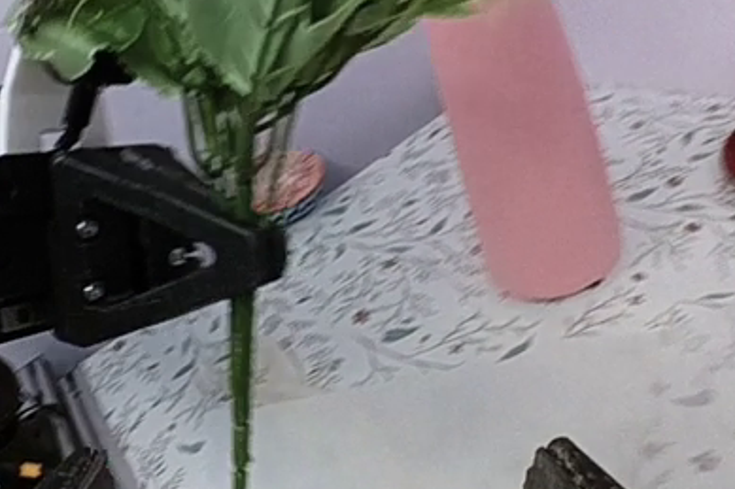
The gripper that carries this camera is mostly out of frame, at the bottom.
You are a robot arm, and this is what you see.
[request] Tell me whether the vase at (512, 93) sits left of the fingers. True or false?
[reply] false
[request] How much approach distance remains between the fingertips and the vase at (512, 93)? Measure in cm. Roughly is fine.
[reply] 33
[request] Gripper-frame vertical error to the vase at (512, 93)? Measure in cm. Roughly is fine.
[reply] down: 5
